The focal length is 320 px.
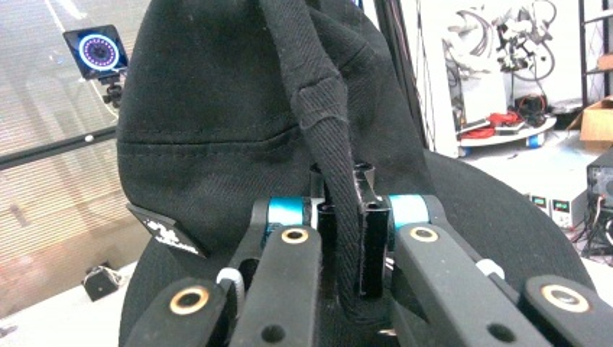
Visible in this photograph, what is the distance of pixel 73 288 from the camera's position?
2284 millimetres

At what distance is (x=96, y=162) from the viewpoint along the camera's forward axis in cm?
219.2

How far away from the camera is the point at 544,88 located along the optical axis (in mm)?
2864

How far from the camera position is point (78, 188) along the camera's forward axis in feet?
7.173

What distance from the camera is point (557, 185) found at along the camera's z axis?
5.189 ft

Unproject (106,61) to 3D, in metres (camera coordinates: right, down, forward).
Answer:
(-0.561, -0.312, 0.873)

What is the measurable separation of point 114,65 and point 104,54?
0.037 meters

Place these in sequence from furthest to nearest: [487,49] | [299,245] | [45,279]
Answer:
[487,49]
[45,279]
[299,245]

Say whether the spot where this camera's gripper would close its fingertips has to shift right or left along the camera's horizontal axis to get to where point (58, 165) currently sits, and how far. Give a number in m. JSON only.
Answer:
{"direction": "left", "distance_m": 1.704}

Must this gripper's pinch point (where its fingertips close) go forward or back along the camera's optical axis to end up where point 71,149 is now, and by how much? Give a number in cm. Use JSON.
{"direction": "forward", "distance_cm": 84.0}

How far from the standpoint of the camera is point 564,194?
1.490m

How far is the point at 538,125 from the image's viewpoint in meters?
2.580

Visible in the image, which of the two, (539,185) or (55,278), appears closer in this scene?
(539,185)

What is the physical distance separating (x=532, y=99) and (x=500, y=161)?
2.809 feet

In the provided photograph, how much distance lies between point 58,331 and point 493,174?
3.018 m

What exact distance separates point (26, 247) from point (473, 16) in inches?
148.78

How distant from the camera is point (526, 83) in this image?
9.699 feet

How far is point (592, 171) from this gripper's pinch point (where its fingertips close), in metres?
1.624

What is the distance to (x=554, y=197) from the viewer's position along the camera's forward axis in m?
1.496

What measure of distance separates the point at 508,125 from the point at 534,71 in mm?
727

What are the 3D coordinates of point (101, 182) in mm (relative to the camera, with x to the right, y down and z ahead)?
(-1458, 72, 2222)

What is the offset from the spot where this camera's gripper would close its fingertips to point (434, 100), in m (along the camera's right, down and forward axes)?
(0.804, -0.468, 1.886)

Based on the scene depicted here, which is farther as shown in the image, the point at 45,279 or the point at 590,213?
the point at 45,279

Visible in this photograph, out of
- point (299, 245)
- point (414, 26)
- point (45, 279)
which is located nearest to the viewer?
point (299, 245)

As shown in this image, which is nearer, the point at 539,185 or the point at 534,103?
the point at 539,185

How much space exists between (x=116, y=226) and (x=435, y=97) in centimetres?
241.0

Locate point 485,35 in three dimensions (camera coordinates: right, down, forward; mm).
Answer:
(1472, -1136, 2576)
